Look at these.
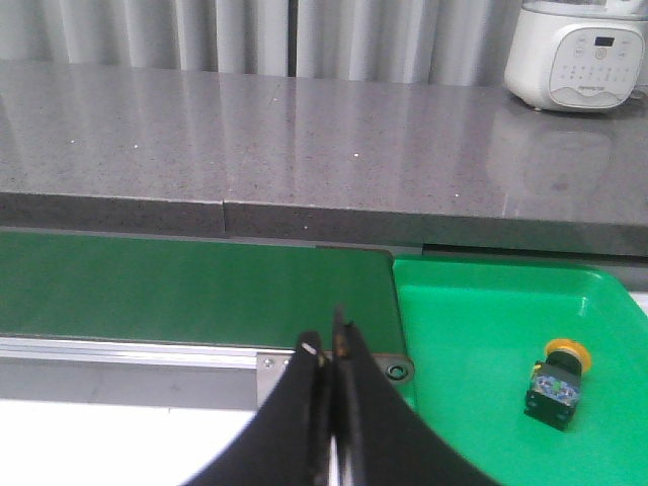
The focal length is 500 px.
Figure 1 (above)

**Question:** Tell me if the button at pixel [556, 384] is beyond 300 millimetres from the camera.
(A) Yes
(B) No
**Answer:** A

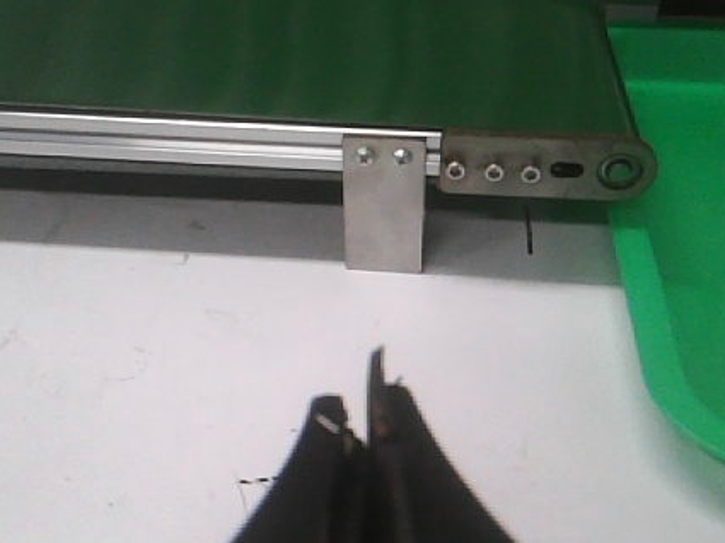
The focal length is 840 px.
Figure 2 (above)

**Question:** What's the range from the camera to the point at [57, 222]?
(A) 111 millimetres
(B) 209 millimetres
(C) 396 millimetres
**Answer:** C

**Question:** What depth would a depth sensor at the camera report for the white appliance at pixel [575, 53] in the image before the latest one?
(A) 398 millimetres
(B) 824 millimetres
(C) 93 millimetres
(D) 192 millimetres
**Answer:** B

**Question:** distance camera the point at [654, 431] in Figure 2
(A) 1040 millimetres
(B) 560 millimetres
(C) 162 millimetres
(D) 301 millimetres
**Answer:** D

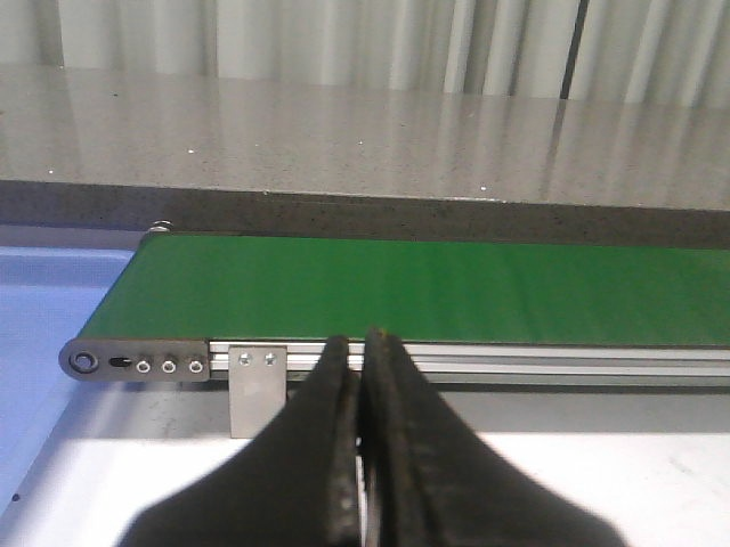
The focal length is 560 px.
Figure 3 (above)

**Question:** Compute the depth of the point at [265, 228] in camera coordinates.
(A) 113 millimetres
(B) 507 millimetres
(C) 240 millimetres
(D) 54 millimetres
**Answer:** B

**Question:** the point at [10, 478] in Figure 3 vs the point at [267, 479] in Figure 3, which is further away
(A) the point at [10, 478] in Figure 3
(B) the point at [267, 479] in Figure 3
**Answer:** A

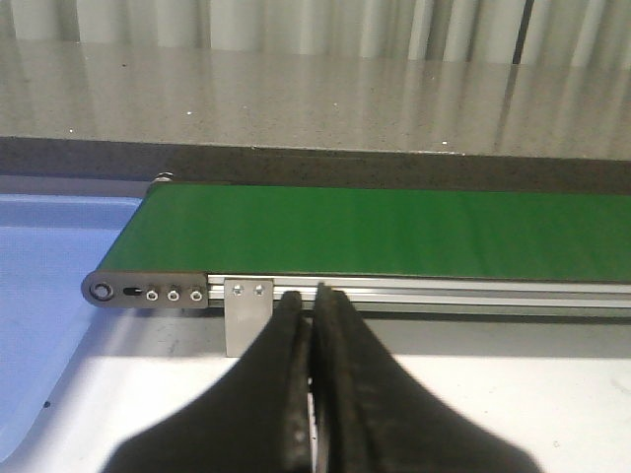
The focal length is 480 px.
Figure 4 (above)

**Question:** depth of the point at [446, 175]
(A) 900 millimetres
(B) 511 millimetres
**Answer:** B

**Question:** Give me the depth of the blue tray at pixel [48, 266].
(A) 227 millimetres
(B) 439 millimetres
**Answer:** B

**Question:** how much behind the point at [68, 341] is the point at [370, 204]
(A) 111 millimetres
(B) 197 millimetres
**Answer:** A

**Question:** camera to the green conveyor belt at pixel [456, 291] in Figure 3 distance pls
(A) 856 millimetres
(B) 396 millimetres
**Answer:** B

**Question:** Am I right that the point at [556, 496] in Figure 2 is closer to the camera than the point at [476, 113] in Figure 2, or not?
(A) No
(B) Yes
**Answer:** B

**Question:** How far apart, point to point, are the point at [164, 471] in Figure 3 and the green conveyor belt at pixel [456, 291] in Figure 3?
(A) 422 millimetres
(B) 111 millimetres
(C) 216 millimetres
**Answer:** C

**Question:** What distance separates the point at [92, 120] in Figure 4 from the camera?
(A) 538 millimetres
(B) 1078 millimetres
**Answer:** A

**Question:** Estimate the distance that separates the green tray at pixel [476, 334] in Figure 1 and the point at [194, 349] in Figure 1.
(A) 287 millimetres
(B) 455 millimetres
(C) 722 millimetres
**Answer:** A

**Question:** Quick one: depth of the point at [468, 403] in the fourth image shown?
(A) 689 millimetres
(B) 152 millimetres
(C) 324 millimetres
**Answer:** C

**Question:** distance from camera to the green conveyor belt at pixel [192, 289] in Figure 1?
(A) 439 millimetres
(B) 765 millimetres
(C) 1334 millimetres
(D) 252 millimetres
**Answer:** A

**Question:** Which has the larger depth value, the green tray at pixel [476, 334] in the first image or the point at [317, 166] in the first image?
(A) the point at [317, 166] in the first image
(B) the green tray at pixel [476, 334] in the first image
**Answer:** A

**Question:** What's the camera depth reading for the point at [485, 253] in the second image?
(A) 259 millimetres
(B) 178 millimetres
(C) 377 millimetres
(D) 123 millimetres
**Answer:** C

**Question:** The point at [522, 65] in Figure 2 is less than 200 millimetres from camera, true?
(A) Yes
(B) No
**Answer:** B

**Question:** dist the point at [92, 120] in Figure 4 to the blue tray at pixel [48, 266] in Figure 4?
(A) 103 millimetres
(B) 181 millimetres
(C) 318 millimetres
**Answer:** B

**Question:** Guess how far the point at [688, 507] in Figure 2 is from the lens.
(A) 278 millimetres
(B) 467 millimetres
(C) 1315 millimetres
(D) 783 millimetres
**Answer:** A

